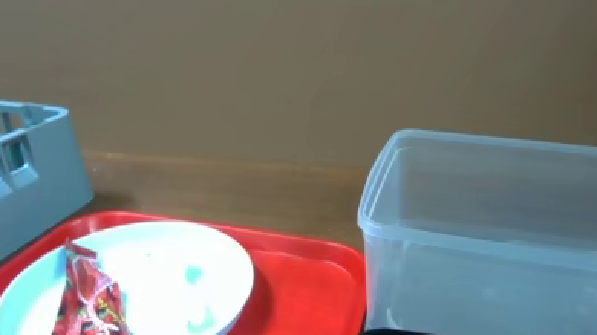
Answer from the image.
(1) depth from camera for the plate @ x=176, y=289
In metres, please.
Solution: It's roughly 0.403 metres from the lens.
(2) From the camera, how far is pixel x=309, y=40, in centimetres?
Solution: It's 58.1 centimetres away.
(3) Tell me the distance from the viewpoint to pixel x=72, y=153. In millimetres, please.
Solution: Roughly 538 millimetres.
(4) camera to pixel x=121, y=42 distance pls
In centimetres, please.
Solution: Close to 63.3 centimetres.
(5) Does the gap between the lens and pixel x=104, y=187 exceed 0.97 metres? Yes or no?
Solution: No.
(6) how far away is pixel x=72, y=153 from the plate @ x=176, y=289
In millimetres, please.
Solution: Roughly 225 millimetres in a straight line.
